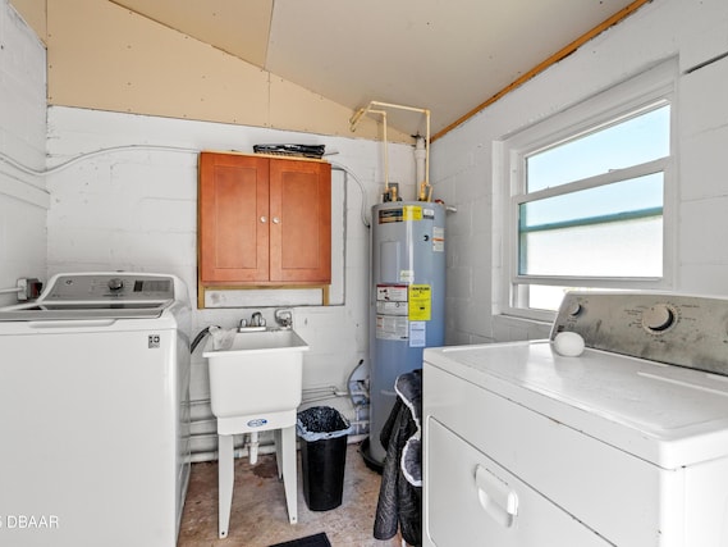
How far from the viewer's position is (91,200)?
2200mm

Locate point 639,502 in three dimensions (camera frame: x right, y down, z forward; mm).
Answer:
(390, 325, 538)

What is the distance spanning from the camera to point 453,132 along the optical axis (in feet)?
8.08

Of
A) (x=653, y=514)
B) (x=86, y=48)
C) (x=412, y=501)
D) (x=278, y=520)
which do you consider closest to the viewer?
(x=653, y=514)

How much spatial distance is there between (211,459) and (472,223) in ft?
7.10

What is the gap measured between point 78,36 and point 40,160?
0.76 metres

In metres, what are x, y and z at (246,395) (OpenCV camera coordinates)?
(-0.53, 0.55, 1.71)

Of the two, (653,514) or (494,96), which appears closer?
(653,514)

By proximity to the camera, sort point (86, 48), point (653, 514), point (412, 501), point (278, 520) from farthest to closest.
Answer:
point (86, 48) > point (278, 520) > point (412, 501) > point (653, 514)

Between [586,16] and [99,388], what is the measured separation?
2310 millimetres

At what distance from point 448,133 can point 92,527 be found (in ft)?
8.73

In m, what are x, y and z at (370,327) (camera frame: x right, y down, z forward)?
(0.04, 0.33, 2.36)

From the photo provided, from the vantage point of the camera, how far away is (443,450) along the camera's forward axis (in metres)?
1.03

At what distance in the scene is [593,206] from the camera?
1661 millimetres

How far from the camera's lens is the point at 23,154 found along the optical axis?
190cm

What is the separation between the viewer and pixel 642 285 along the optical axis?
1417 mm

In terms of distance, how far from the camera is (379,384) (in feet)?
7.39

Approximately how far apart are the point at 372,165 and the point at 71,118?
182cm

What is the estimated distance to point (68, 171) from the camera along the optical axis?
2163 millimetres

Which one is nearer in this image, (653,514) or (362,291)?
(653,514)

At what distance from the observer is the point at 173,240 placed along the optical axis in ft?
7.60

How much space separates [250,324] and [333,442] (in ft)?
2.94

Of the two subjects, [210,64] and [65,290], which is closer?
[65,290]
